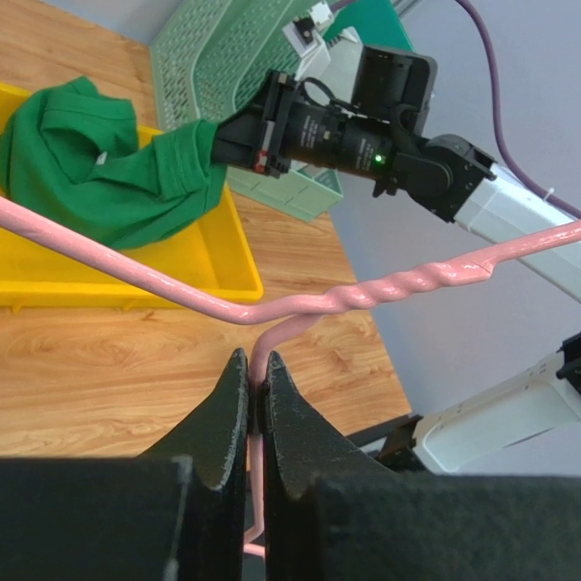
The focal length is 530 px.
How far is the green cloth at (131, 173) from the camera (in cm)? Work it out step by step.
Real size ≈ 22.9 cm
Edges: (5, 129), (216, 204)
Apparent size = sqrt((216 - 5)^2 + (204 - 129)^2) = 224 px
Depth = focal length * real size / apparent size = 530 * 22.9 / 224 = 54.2 cm
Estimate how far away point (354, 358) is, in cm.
89.1
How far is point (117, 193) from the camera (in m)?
0.578
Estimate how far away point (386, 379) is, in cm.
93.1
